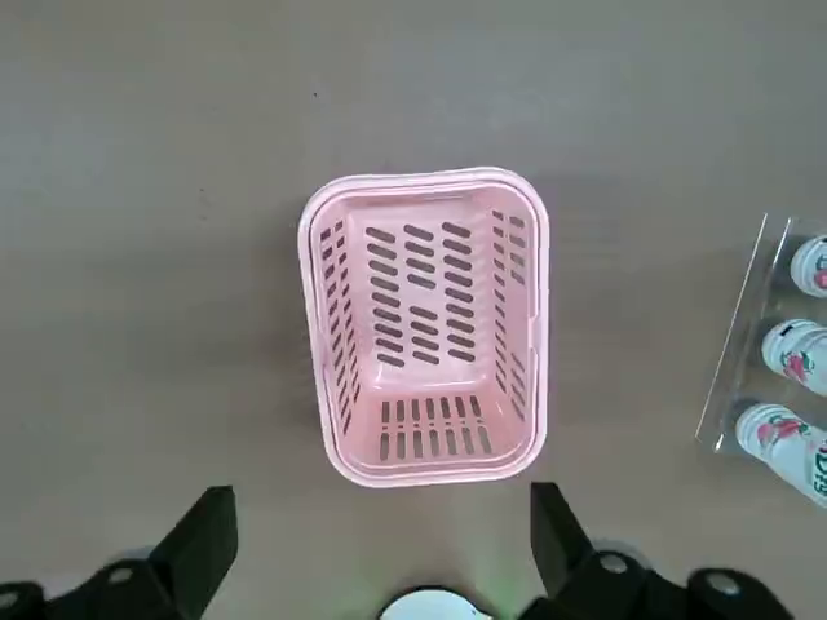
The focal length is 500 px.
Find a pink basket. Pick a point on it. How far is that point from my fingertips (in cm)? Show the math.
Where the fingertips would meet: at (387, 487), depth ≈ 15.6 cm
Pink basket: at (427, 265), depth ≈ 55.6 cm
Ahead = object depth - fingertip depth = 55.6 - 15.6 = 40.0 cm
Right of the fingertips ≈ 2.2 cm
Down from the fingertips ≈ -10.7 cm
Straight-line distance = √(ahead² + right² + down²) = √(40.0² + 2.2² + (-10.7)²) = 41.5 cm
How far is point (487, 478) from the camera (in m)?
0.46
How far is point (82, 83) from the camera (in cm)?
49.4
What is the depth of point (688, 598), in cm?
9.2
